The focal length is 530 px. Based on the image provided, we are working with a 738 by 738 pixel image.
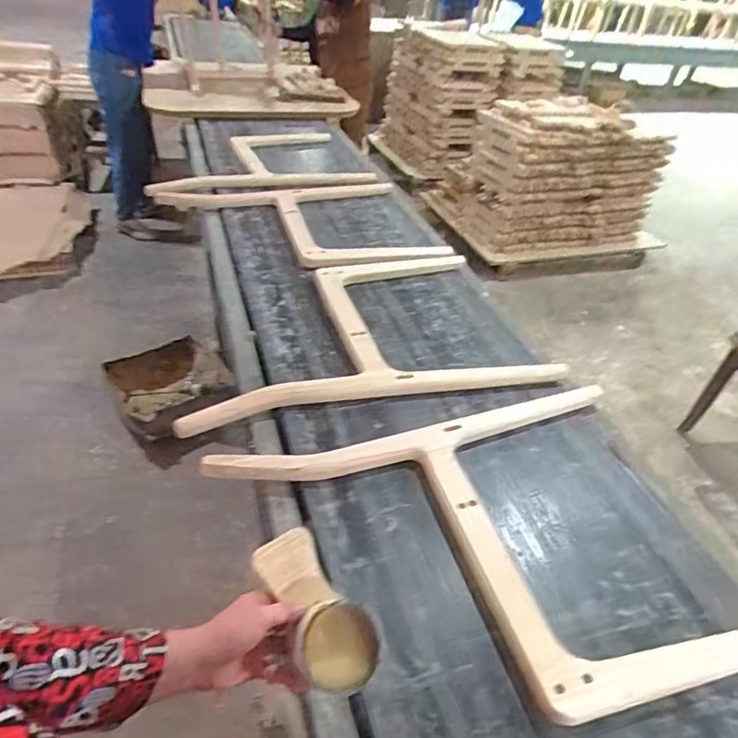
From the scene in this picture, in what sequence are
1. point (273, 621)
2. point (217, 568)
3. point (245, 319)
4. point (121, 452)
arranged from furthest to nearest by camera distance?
point (121, 452), point (217, 568), point (245, 319), point (273, 621)

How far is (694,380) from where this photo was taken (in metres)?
2.413

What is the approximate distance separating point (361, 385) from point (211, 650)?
1.975ft

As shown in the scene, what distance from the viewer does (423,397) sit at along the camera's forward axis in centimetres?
106.3

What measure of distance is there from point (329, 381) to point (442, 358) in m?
0.309

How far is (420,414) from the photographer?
103.4 centimetres

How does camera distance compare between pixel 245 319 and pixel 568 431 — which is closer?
pixel 568 431

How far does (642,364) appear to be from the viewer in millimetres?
2585

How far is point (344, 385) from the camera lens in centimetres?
101.7

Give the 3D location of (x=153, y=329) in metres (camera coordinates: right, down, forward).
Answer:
(-0.951, -0.173, 2.330)

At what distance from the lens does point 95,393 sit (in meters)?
1.829

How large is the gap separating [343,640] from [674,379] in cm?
243.5

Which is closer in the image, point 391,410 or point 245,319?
point 391,410

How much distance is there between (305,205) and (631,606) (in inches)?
54.21

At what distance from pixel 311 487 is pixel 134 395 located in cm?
118.5

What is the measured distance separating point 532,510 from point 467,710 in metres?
0.330

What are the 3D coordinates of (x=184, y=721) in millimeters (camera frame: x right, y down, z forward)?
(-422, 806, 1205)

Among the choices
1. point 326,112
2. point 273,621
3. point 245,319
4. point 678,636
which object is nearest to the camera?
point 273,621

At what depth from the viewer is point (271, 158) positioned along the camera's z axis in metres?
2.045

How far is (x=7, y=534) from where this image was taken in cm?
149.6

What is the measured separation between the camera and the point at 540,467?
0.944 metres

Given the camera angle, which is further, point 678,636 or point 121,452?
point 121,452

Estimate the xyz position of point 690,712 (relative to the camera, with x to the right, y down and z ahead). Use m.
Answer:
(0.396, 0.424, 0.650)
